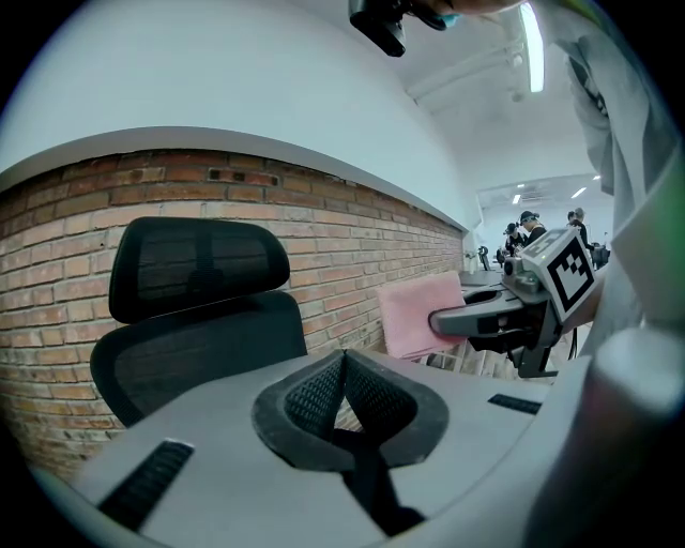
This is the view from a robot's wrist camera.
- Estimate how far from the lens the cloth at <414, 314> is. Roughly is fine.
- It's roughly 7 inches from the lens.
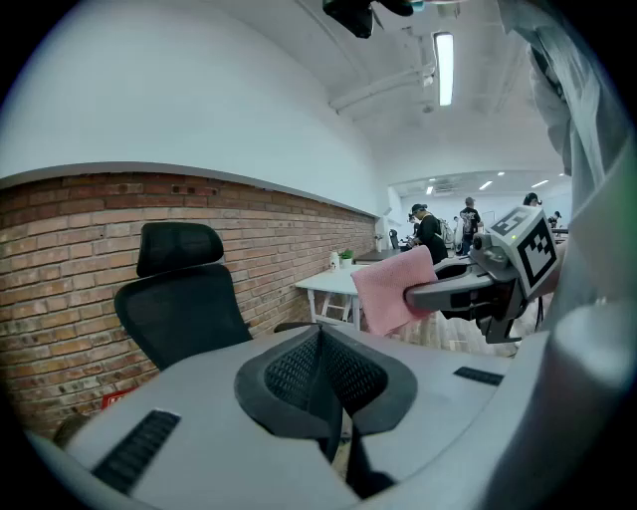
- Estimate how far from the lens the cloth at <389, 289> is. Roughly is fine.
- It's roughly 7 inches from the lens.
